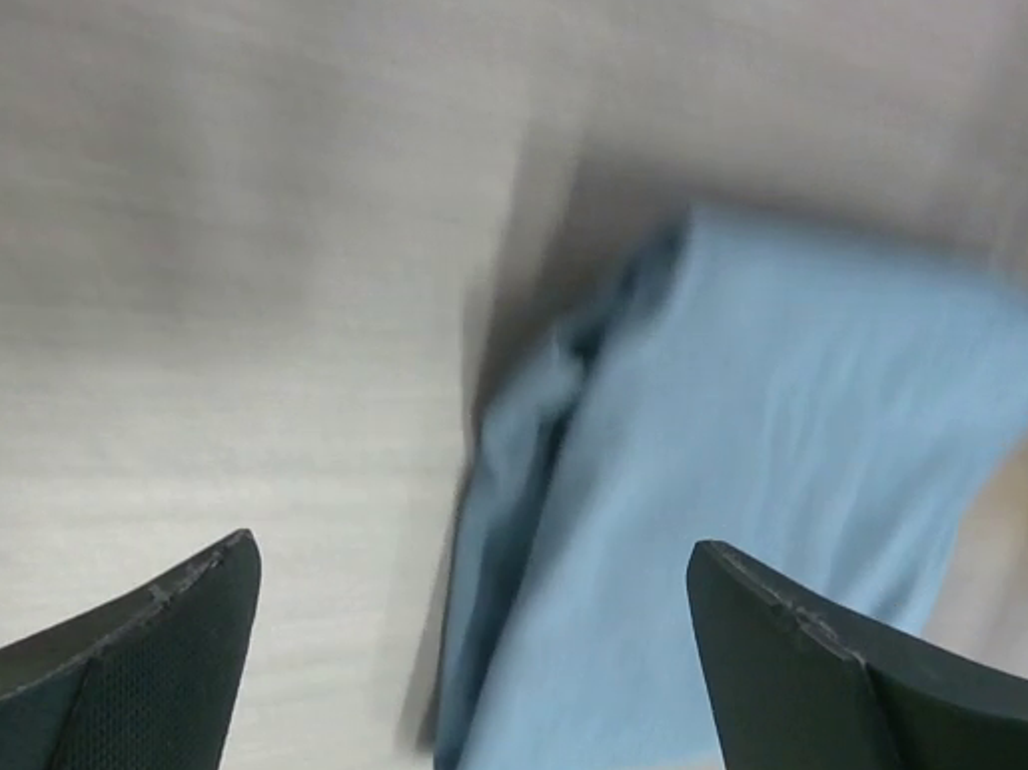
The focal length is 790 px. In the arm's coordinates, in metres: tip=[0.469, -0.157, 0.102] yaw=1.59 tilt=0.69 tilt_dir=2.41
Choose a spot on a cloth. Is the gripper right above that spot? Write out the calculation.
Cloth: at (789, 391)
Spot straight below the gripper: (330, 415)
Gap right in the picture: about 0.135 m
Gap up in the picture: about -0.003 m
Picture right, in the arm's axes = (cos(yaw), sin(yaw)) = (cos(1.59), sin(1.59)) = (-0.019, 1.000)
Picture up, in the arm's axes = (-sin(yaw), cos(yaw)) = (-1.000, -0.019)
Move = gap right * picture right + gap up * picture up = 0.135 * (-0.019, 1.000) + (-0.003) * (-1.000, -0.019) = (0.000, 0.135) m
New position = tip + move = (0.469, -0.157) + (0.000, 0.135) = (0.469, -0.022) m
Distance to move = sqrt(0.000^2 + 0.135^2) = 0.135 m
Lined up (within 0.02 m)? 0.135 >= 0.02, so no
